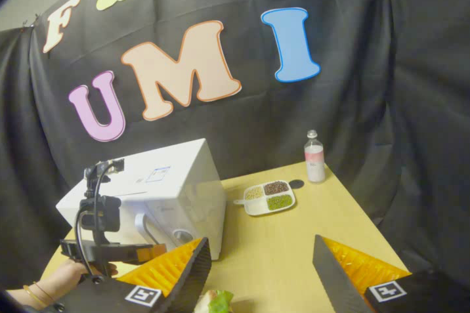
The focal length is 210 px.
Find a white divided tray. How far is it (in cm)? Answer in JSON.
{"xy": [268, 198], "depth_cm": 64.6}
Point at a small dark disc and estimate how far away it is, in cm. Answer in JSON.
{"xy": [297, 184], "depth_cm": 70.1}
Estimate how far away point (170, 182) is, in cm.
39.0
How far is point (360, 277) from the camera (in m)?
0.083
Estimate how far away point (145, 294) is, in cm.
6.0
